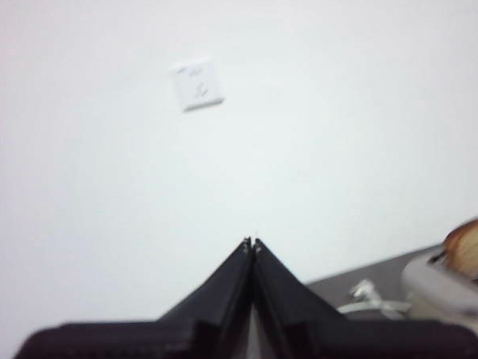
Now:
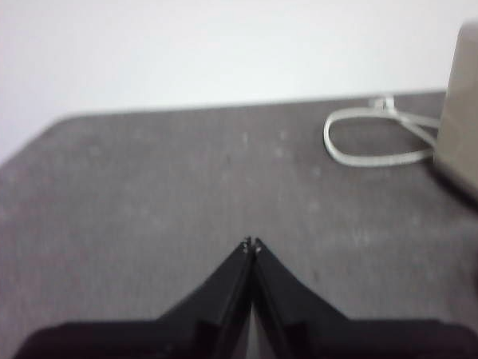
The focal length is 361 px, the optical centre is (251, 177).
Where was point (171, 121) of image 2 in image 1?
hidden
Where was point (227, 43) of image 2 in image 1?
[214, 257]
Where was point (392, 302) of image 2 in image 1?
out of view
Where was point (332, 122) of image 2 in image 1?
hidden
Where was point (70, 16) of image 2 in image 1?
[75, 269]
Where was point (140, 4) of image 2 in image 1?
[135, 245]
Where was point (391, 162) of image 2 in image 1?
out of view
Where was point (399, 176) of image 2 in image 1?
out of view
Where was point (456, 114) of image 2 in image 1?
hidden
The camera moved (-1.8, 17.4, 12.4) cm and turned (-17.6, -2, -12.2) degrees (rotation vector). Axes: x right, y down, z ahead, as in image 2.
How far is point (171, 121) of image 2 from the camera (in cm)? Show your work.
In image 1: hidden, so can't triangulate
Depth by eye ~ 69.4 cm
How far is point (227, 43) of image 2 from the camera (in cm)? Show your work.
In image 1: (214, 257)
Lens distortion: small
Without the rotation = (214, 257) rotated by (17.6, 2, 12.2) degrees = (223, 137)
Shift in y = 137 - 43 = 94 px
Pixels from centre = 137 - 177 = -40 px
Depth = (focal length * move down - pixels from centre * move ahead) / shift = (361 * 17.4 - (-40) * 12.4) / 94 = (6281.4 - (-496)) / 94 = 6777.4 / 94 = 72.1 cm
